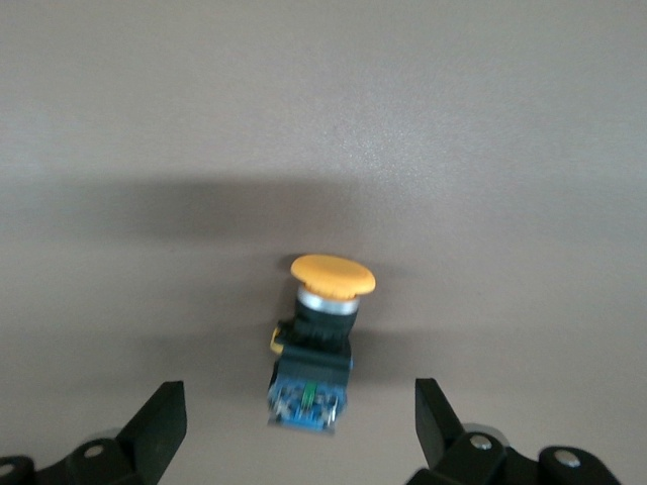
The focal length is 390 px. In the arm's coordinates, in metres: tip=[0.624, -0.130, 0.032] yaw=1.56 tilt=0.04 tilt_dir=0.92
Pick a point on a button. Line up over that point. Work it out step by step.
Button: at (318, 340)
Going straight down, the gripper lands at: (300, 374)
Offset right in the picture ≈ 0.009 m
Offset up in the picture ≈ 0.014 m
Picture right, in the arm's axes = (cos(yaw), sin(yaw)) = (cos(1.56), sin(1.56)) = (0.011, 1.000)
Picture up, in the arm's axes = (-sin(yaw), cos(yaw)) = (-1.000, 0.011)
Move = offset right × picture right + offset up × picture up = 0.009 × (0.011, 1.000) + 0.014 × (-1.000, 0.011) = (-0.014, 0.009) m
New position = tip + move = (0.624, -0.130) + (-0.014, 0.009) = (0.610, -0.121) m
Length of the move = √((-0.014)² + 0.009²) = 0.017 m
Lined up already (within 0.02 m)? 0.017 < 0.02, so yes
